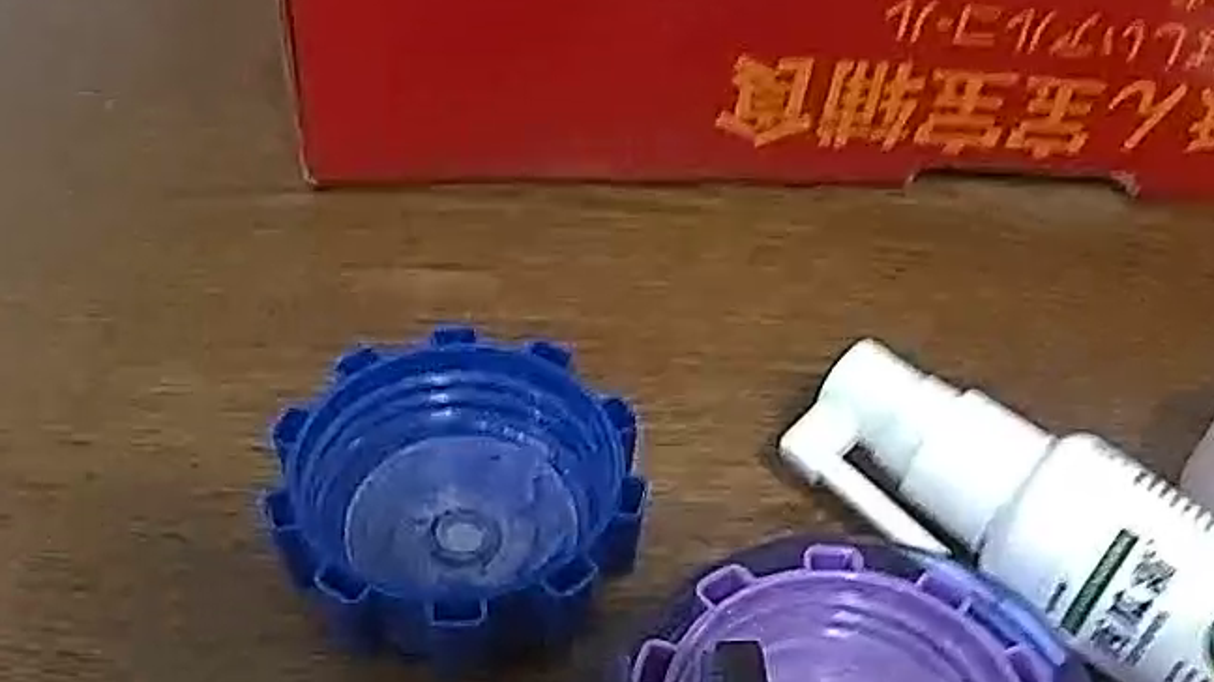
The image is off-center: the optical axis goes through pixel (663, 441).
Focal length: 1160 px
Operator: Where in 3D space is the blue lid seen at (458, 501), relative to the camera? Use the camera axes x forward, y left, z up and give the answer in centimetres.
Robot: (16.6, 3.0, -1.8)
